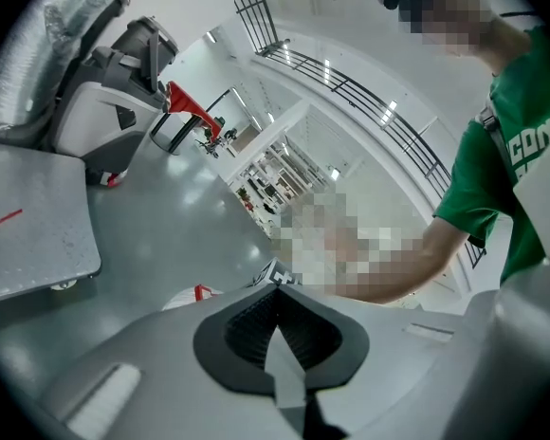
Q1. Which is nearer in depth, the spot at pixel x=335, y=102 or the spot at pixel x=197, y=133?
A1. Of the spot at pixel x=335, y=102 and the spot at pixel x=197, y=133, the lower depth value goes to the spot at pixel x=335, y=102.

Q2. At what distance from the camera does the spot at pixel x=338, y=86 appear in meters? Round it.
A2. The z-distance from the camera to the spot at pixel x=338, y=86 is 2.3 metres.

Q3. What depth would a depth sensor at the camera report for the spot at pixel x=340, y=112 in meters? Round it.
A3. Along the camera's viewing axis, the spot at pixel x=340, y=112 is 2.2 metres out.

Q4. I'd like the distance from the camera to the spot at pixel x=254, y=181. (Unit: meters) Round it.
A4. The spot at pixel x=254, y=181 has a depth from the camera of 3.1 metres.

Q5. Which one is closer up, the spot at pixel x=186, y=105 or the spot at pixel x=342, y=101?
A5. Of the spot at pixel x=186, y=105 and the spot at pixel x=342, y=101, the lower depth value goes to the spot at pixel x=186, y=105.

